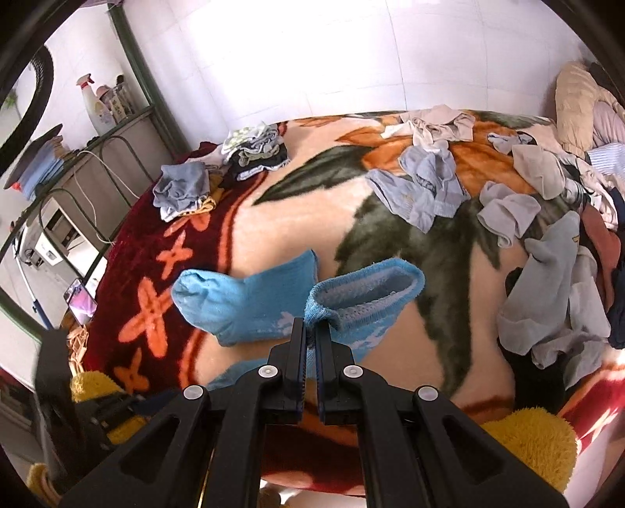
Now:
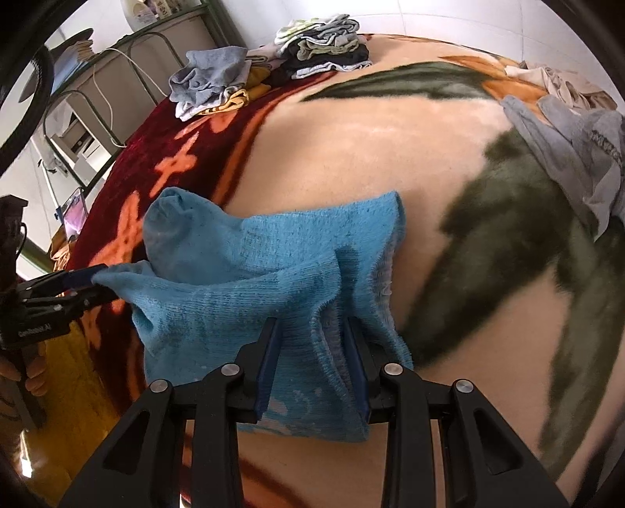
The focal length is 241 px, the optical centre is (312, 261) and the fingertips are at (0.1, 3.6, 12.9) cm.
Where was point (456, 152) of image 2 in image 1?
[340, 219]
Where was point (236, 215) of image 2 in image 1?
[239, 278]
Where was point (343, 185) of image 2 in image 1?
[286, 252]
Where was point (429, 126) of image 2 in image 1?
[326, 208]
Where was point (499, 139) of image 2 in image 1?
[363, 202]
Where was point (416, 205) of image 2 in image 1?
[322, 252]
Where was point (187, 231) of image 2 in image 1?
[207, 294]
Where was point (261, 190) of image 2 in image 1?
[247, 263]
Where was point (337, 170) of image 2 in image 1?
[283, 246]
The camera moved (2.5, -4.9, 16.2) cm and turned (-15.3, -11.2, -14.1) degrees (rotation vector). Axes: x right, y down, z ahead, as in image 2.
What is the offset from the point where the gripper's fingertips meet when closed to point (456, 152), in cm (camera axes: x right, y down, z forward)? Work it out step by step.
Match in image 1: (340, 219)
Lens distortion: too large to triangulate
Depth ≈ 13.1 cm
Right of the camera ≈ 9.9 cm
Down from the camera ≈ -7.5 cm
Offset = (right, down, depth) − fingertips = (9.9, -7.5, 13.1) − (0.1, 3.6, 12.9) = (9.8, -11.1, 0.2) cm
Would closing now pinch that exact spot? no
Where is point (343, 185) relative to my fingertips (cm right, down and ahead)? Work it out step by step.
Match in image 1: (286, 252)
Lens distortion: small
With the camera's turn undone = (286, 252) rotated by (15.3, 11.2, 14.1) degrees = (344, 185)
Parallax in x = 344 − 343 = 1 px, too small to triangulate
Depth ≈ 15.1 cm
Right of the camera ≈ 2.0 cm
Down from the camera ≈ -5.0 cm
Offset = (right, down, depth) − fingertips = (2.0, -5.0, 15.1) − (0.1, 3.6, 12.9) = (1.9, -8.6, 2.2) cm
Would closing now pinch that exact spot? no
